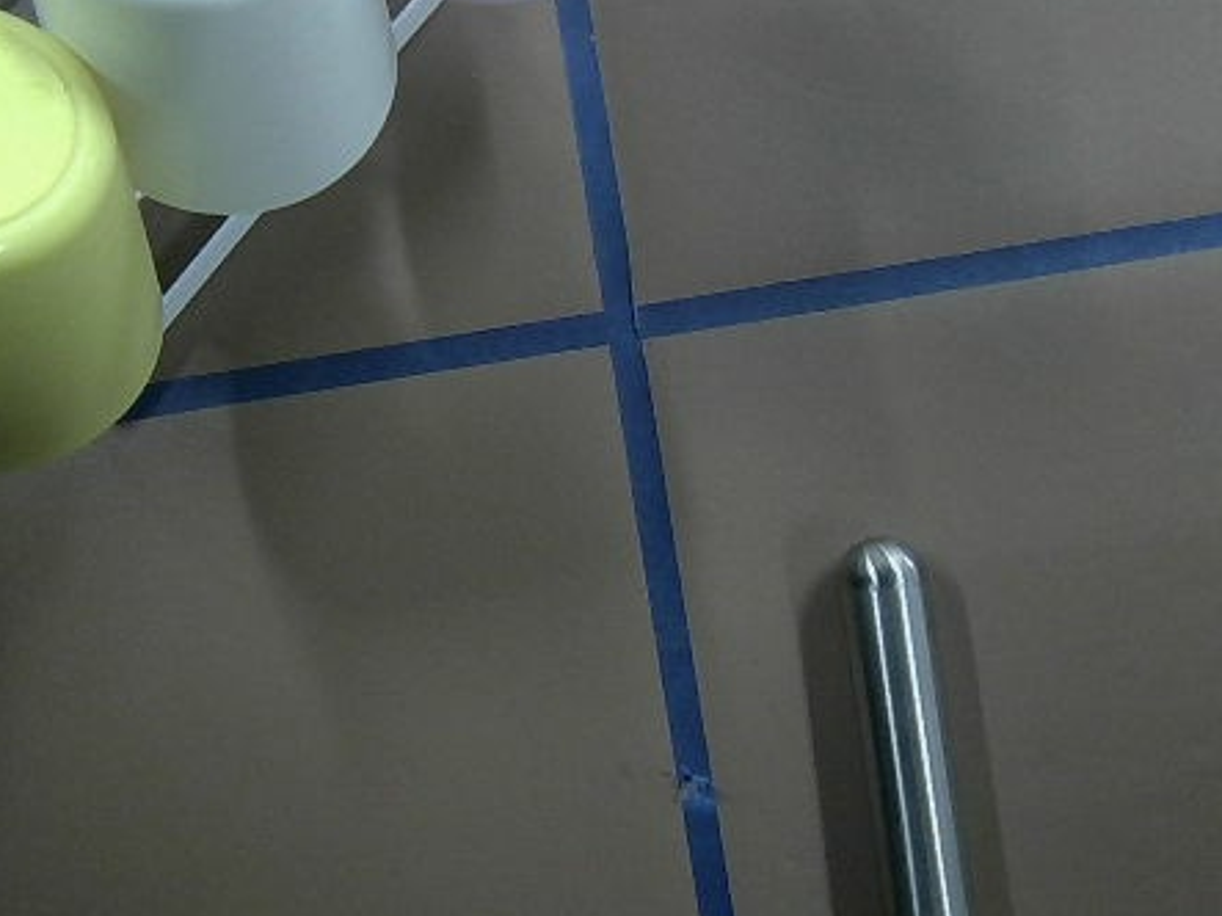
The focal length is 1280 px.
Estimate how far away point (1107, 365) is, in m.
0.365
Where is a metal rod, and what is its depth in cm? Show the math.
Location: (884, 572)
Endpoints: (883, 801), (951, 791)
Span in pixels = √((951 - 883)² + (801 - 791)²) = 69 px
Physical span ≈ 1.9 cm
Depth = focal length × physical span / span in pixels = 1280 × 1.9 / 69 = 35.2 cm
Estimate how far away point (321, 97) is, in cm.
25.9
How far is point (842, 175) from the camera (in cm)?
36.7
